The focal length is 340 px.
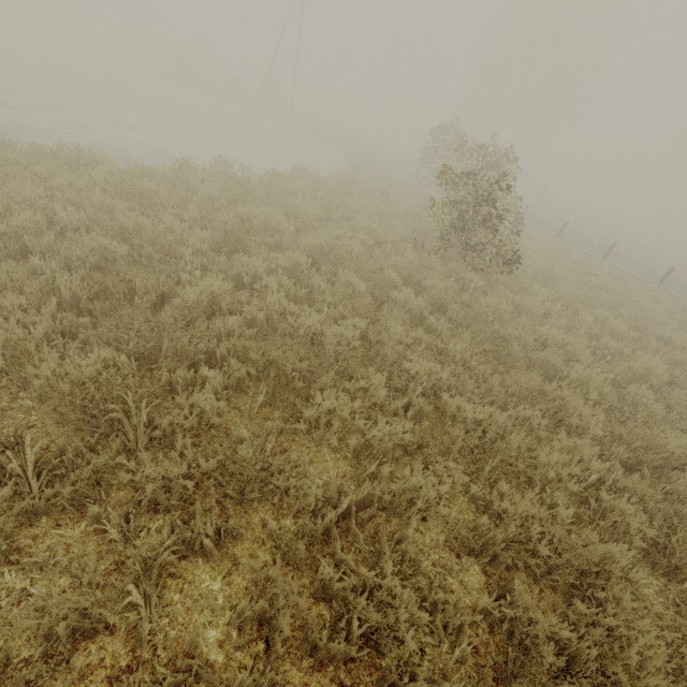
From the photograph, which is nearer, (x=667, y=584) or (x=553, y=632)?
(x=553, y=632)

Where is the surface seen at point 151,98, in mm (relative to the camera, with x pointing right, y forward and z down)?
(-13309, 23859, -17037)

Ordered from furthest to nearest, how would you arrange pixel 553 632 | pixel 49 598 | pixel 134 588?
1. pixel 553 632
2. pixel 49 598
3. pixel 134 588

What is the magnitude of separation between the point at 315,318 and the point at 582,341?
5.08m

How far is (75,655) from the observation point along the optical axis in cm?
179

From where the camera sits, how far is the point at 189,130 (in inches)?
693

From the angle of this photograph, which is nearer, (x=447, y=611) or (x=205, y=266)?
(x=447, y=611)

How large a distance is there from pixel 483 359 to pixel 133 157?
463 inches

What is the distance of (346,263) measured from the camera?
6766mm

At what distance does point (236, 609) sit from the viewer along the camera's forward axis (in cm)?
235

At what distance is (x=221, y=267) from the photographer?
18.2ft

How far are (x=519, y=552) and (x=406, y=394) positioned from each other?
6.34 feet

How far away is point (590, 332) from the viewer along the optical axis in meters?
8.03

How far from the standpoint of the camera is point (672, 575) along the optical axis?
3.45 meters

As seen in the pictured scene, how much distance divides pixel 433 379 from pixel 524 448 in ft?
4.14

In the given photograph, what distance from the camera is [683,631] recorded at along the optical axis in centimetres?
279

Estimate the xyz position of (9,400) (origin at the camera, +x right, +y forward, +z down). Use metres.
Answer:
(-3.02, 3.10, 0.52)

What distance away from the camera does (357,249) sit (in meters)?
7.63

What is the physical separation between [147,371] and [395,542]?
10.1 feet

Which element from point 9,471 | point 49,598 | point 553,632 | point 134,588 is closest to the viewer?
point 134,588

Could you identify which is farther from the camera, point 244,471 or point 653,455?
point 653,455
